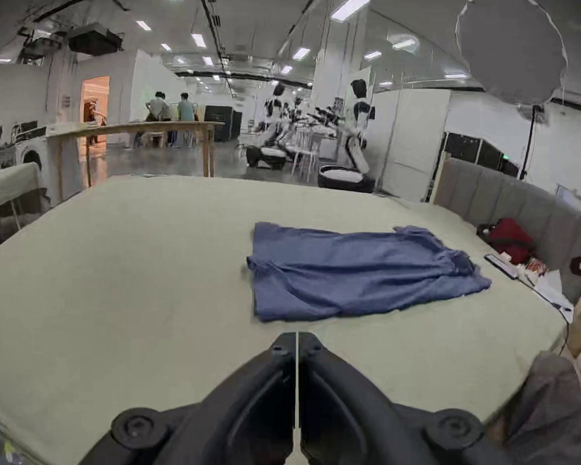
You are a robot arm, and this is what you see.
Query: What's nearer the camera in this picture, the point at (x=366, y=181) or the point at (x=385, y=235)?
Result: the point at (x=385, y=235)
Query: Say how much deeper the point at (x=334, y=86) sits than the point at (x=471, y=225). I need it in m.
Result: approx. 4.089 m
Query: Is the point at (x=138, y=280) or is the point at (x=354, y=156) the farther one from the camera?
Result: the point at (x=354, y=156)
